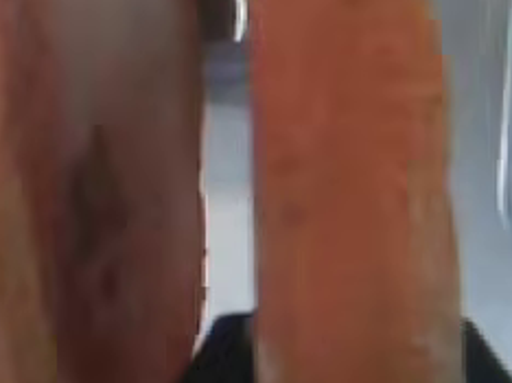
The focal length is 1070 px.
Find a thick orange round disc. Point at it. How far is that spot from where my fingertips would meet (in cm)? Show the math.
Where the fingertips would meet: at (348, 359), depth ≈ 12.1 cm
Thick orange round disc: at (346, 141), depth ≈ 9.3 cm
Ahead = object depth - fingertip depth = 9.3 - 12.1 = -2.8 cm
Right of the fingertips ≈ 0.0 cm
Down from the fingertips ≈ -2.5 cm
Straight-line distance = sqrt(ahead^2 + right^2 + down^2) = sqrt((-2.8)^2 + 0.0^2 + (-2.5)^2) = 3.8 cm
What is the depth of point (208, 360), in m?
0.104
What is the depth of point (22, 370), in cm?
10.8
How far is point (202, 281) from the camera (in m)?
0.176
